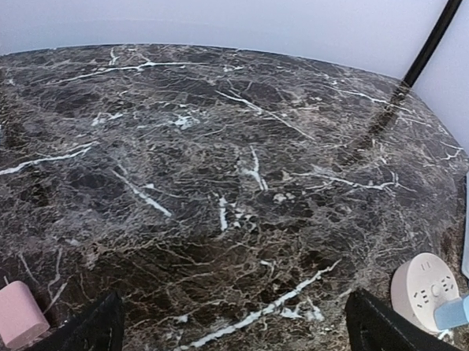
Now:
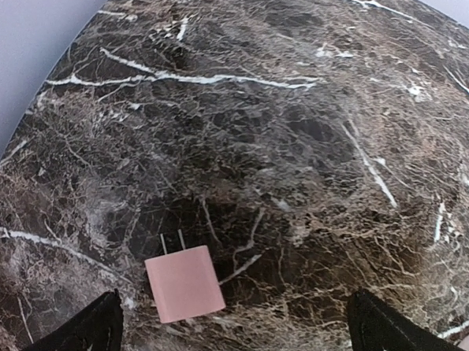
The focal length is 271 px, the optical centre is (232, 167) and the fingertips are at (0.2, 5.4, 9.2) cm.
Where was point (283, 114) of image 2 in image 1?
[66, 178]
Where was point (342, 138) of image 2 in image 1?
[113, 180]
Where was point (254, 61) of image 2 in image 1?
[45, 145]
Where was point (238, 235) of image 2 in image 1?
[48, 273]
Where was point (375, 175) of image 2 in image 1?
[146, 198]
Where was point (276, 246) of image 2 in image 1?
[76, 273]
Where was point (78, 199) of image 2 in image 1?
out of view
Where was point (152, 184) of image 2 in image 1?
out of view
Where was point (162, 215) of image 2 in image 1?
out of view
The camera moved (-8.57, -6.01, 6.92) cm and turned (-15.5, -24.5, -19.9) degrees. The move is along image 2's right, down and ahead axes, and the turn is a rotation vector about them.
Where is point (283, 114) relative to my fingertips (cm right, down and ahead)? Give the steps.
Match in image 1: (66, 178)
Lens distortion: too large to triangulate
Depth by eye ≈ 22.5 cm
Right of the camera ≈ 4.4 cm
Down from the camera ≈ -4.5 cm
Offset = (right, down, depth) - fingertips = (4.4, -4.5, 22.5) - (0.2, 5.4, 9.2) = (4.2, -9.9, 13.3) cm
Between the fingers? no
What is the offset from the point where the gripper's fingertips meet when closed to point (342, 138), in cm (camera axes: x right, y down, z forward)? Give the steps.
Match in image 1: (113, 180)
Lens distortion: too large to triangulate
Depth by eye ≈ 21.8 cm
Right of the camera ≈ 9.4 cm
Down from the camera ≈ -2.5 cm
Offset = (right, down, depth) - fingertips = (9.4, -2.5, 21.8) - (0.2, 5.4, 9.2) = (9.2, -7.9, 12.6) cm
Between the fingers? no
